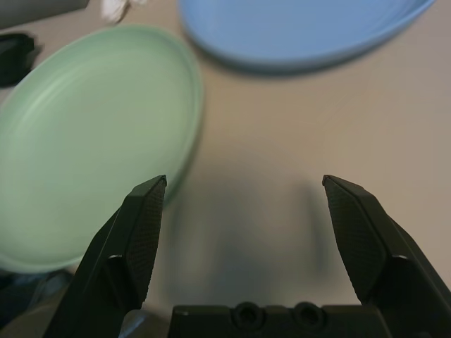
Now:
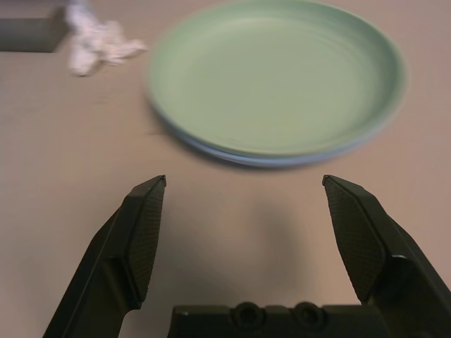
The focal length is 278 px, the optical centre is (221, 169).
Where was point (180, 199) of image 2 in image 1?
[229, 119]
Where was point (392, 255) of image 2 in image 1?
on the gripper
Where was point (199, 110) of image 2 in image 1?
[236, 27]
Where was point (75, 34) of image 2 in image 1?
out of view
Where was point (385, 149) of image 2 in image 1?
out of view
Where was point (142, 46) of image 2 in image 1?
out of view
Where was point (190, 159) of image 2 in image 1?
[234, 79]
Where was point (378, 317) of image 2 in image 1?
on the gripper
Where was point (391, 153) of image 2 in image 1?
out of view
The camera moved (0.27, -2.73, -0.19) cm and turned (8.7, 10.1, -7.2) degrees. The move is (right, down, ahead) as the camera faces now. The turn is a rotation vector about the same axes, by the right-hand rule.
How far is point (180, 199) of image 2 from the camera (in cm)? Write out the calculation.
Same point in image 1: (229, 119)
Lens distortion: small
With the camera's turn undone = (229, 119) rotated by (-8.7, -10.1, 7.2) degrees = (184, 160)
Parallax in y = 160 - 199 = -39 px
Pixels from centre = 160 - 169 = -9 px
Depth = (focal length * move down - pixels from centre * move ahead) / parallax = (278 * (-2.73) - (-9) * (-0.19)) / (-39) = (-758.94 - 1.71) / (-39) = -760.65 / (-39) = 19.5 cm
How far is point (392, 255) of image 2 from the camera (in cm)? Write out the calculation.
Same point in image 1: it moves with the camera, so can't triangulate
Depth ~ 7.4 cm
